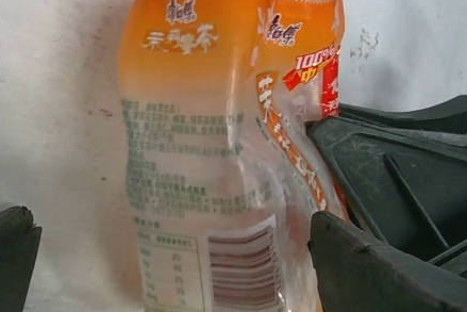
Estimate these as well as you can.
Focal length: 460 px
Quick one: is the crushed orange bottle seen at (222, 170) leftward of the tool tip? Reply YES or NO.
NO

